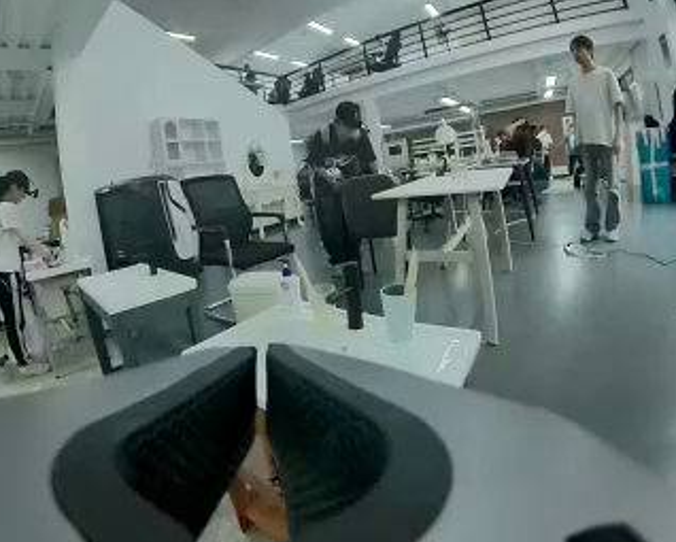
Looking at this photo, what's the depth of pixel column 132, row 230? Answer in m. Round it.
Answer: 2.3 m.
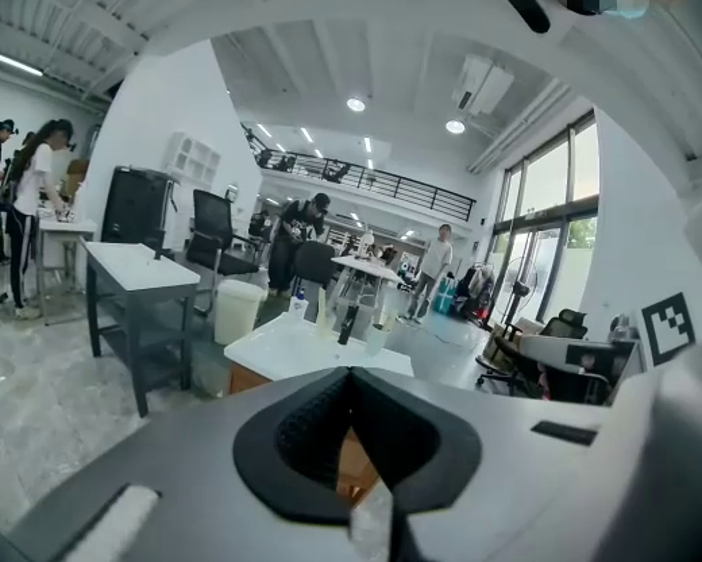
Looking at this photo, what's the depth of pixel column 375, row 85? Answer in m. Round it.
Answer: 4.5 m.
